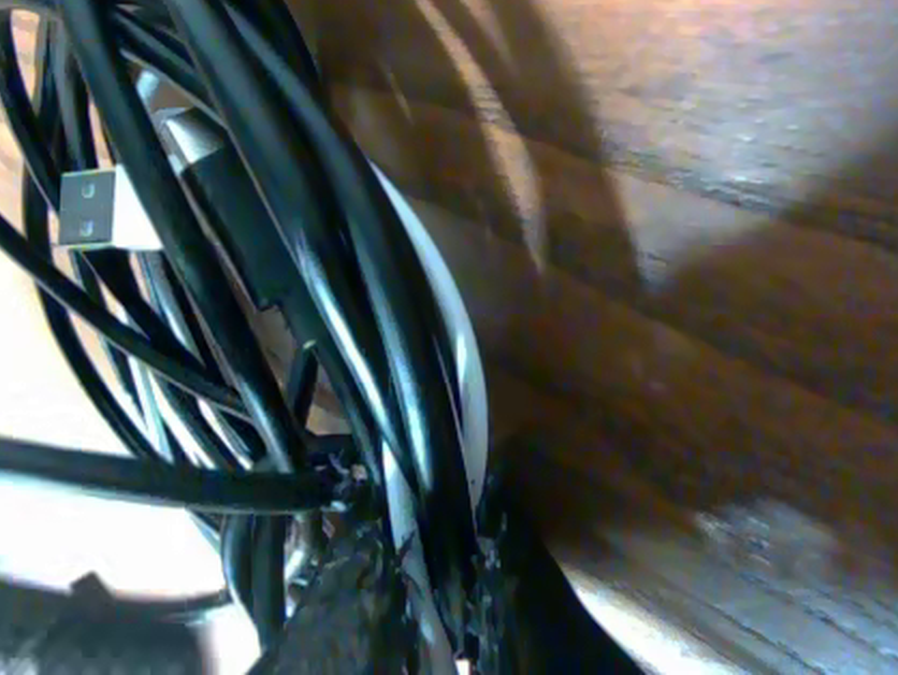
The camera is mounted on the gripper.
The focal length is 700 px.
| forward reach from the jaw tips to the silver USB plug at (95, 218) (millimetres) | 28 |
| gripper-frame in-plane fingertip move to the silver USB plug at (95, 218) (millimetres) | left: 49, up: 37 |
